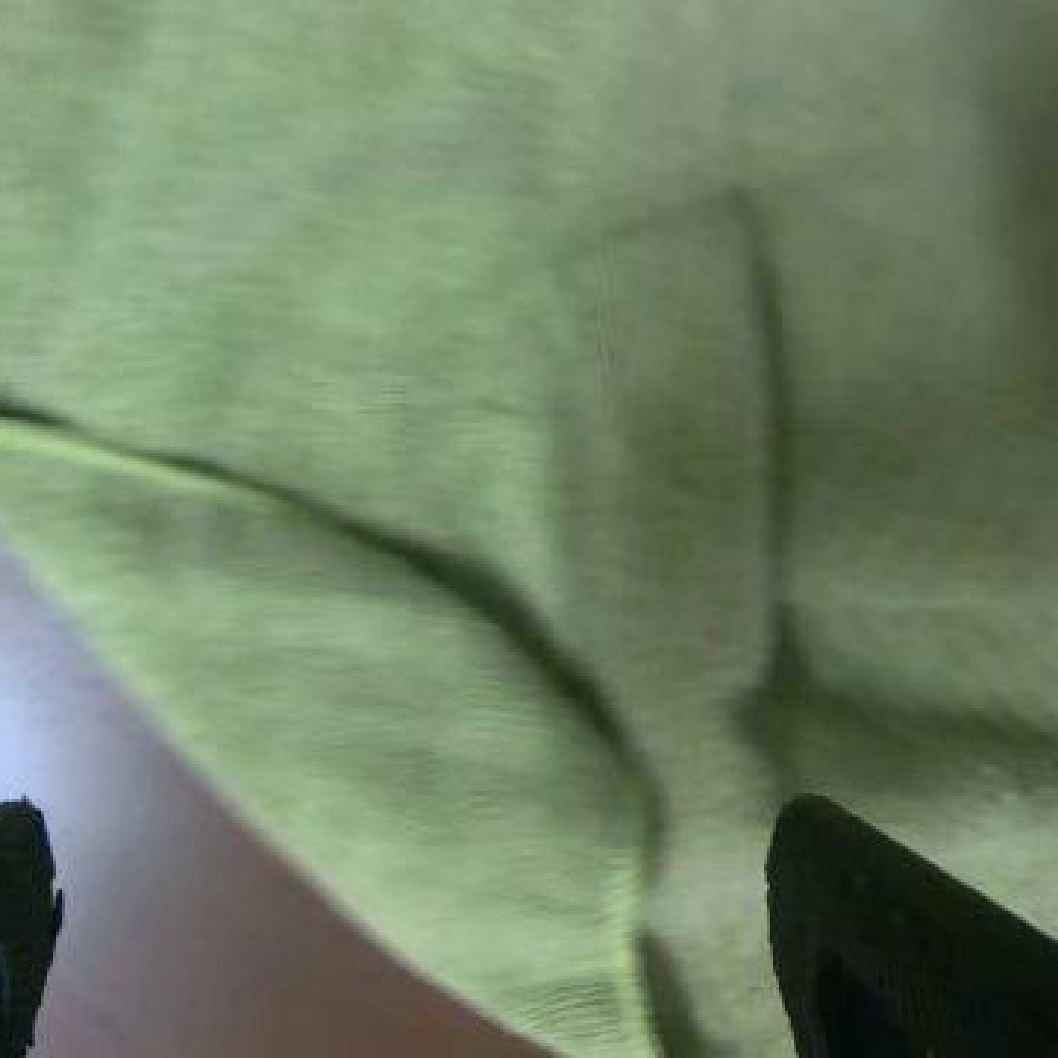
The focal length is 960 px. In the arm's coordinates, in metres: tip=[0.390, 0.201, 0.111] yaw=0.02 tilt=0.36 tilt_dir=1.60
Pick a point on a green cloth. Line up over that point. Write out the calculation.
Green cloth: pixel (577, 377)
Spot straight below the gripper: (399, 645)
Offset right in the picture ≈ 0.038 m
Offset up in the picture ≈ 0.060 m
Picture right, in the arm's axes = (cos(yaw), sin(yaw)) = (cos(0.02), sin(0.02)) = (1.000, 0.020)
Picture up, in the arm's axes = (-sin(yaw), cos(yaw)) = (-0.020, 1.000)
Move = offset right · picture right + offset up · picture up = 0.038 · (1.000, 0.020) + 0.060 · (-0.020, 1.000) = (0.037, 0.061) m
Goal = tip + move = (0.390, 0.201) + (0.037, 0.061) = (0.427, 0.262) m
Length of the move = √(0.037² + 0.061²) = 0.071 m
Lined up before the move (within 0.02 m)? 0.071 ≥ 0.02, so no
